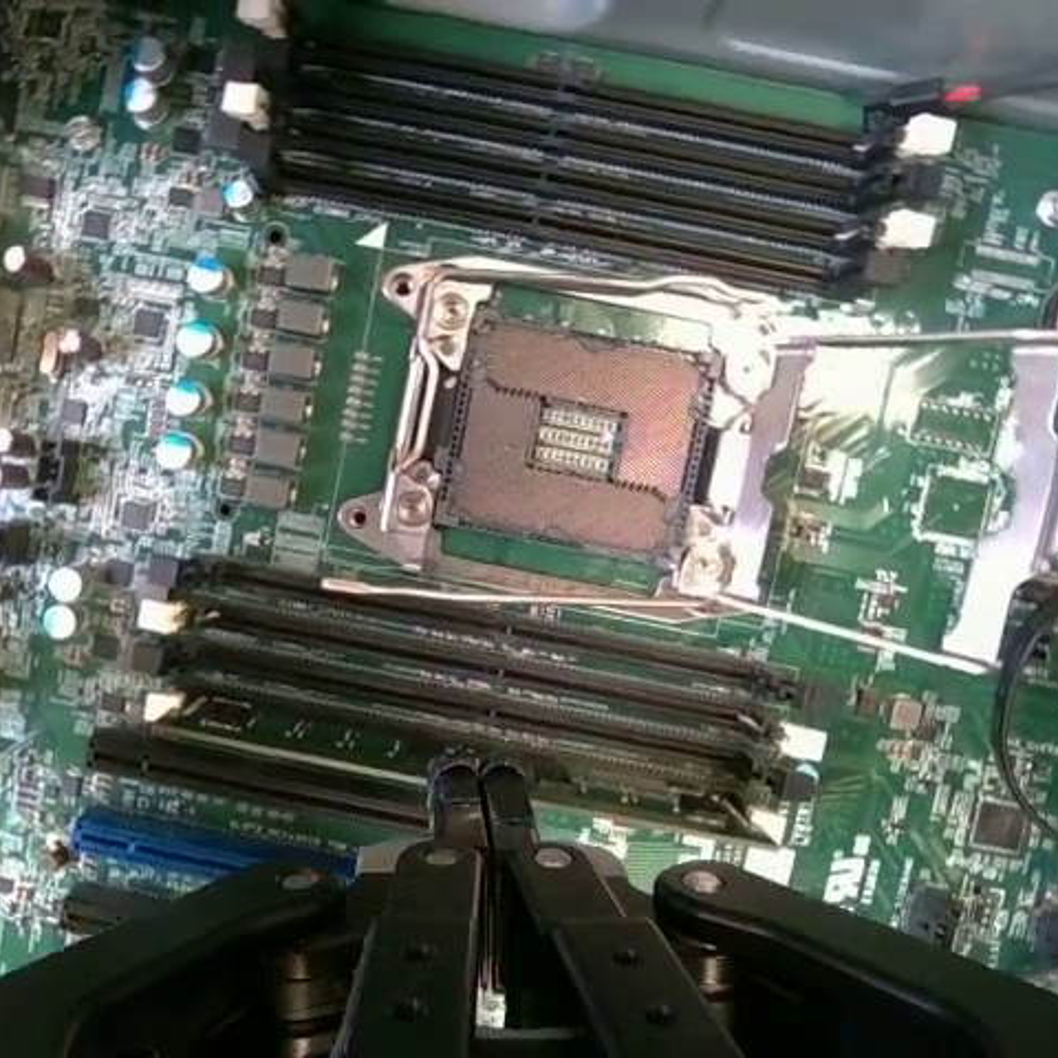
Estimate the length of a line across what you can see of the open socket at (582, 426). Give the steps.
Physical span ≈ 8.7 cm
Edge pixels: (400, 411), (782, 444)
Span in the image = √((782 − 400)² + (444 − 411)²) = 383 px
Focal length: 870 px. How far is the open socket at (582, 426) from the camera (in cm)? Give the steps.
Depth = focal length × physical span ÷ span in the image = 870 × 8.7 ÷ 383 = 19.8 cm
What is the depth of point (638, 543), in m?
0.205
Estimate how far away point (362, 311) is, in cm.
20.6
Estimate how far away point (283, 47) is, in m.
0.186
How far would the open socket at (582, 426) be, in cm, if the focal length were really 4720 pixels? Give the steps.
Depth = focal length × physical span ÷ span in the image = 4720 × 8.7 ÷ 383 = 107.2 cm
